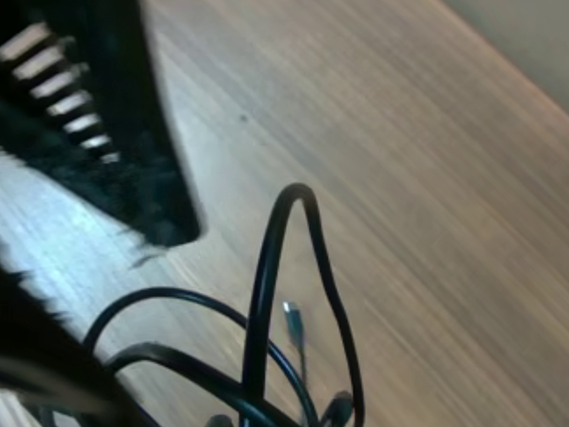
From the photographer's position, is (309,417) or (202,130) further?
(202,130)

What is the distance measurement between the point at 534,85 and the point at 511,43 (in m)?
0.047

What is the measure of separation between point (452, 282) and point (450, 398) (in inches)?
3.52

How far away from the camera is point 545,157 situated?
0.519 m

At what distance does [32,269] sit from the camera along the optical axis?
0.406 meters

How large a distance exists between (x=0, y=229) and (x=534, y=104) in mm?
476

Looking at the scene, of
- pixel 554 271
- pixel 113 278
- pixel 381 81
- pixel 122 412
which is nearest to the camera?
pixel 122 412

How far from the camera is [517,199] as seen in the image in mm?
495

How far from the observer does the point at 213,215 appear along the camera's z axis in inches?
17.59

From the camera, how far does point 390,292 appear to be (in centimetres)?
44.0

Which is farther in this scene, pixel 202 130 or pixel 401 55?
pixel 401 55

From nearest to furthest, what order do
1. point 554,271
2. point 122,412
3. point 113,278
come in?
point 122,412 → point 113,278 → point 554,271

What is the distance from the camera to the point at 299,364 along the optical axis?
0.404m

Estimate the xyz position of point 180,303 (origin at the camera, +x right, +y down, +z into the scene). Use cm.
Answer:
(-7.7, 6.6, 41.1)

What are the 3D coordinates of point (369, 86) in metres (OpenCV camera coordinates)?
(0.076, -0.114, 0.526)

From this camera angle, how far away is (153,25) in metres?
0.525

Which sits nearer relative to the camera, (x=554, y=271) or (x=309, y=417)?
(x=309, y=417)

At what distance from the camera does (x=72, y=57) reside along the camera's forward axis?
3.90 inches

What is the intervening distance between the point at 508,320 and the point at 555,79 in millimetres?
245

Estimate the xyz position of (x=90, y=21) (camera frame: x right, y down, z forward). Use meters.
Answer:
(-0.032, -0.032, 0.093)

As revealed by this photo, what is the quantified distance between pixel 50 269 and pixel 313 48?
30.7cm

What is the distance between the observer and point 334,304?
429 mm

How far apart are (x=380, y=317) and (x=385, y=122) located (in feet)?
0.585
